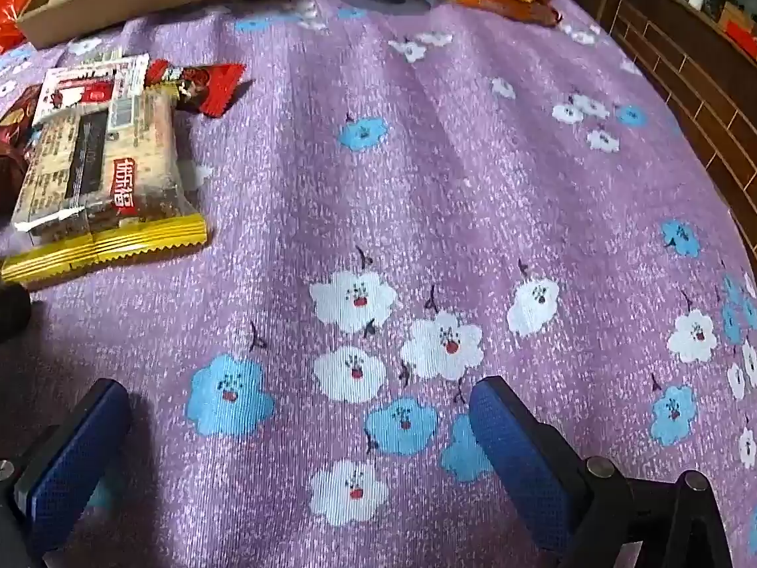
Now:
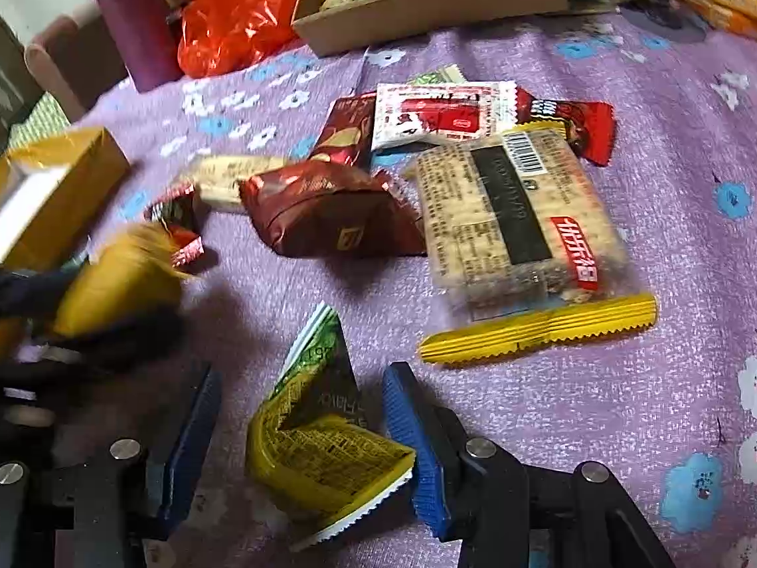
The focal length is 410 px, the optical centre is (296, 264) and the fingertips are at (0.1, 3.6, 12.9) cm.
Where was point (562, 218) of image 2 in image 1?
[123, 159]
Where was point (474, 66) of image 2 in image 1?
[148, 47]
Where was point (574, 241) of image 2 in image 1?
[123, 175]
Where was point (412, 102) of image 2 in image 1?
[63, 82]
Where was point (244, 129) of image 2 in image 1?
out of view
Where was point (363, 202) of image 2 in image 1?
out of view
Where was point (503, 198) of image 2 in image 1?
[85, 149]
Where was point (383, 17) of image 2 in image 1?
[86, 10]
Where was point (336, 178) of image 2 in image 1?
out of view
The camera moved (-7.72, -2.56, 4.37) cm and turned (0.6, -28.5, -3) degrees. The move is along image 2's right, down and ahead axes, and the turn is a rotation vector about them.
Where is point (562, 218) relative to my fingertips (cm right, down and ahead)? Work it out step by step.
Match in image 1: (123, 159)
Lens distortion: too large to triangulate
Estimated depth ≈ 11.7 cm
Right of the camera ≈ 9.0 cm
Down from the camera ≈ -1.6 cm
From the fingertips = (right, down, depth) - fingertips = (9.0, -1.6, 11.7) - (0.1, 3.6, 12.9) = (8.9, -5.2, -1.2) cm
Between the fingers? no
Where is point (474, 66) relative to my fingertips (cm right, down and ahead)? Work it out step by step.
Match in image 1: (148, 47)
Lens distortion: too large to triangulate
Estimated depth ≈ 21.2 cm
Right of the camera ≈ 10.9 cm
Down from the camera ≈ -12.1 cm
From the fingertips = (right, down, depth) - fingertips = (10.9, -12.1, 21.2) - (0.1, 3.6, 12.9) = (10.8, -15.7, 8.3) cm
Between the fingers? no
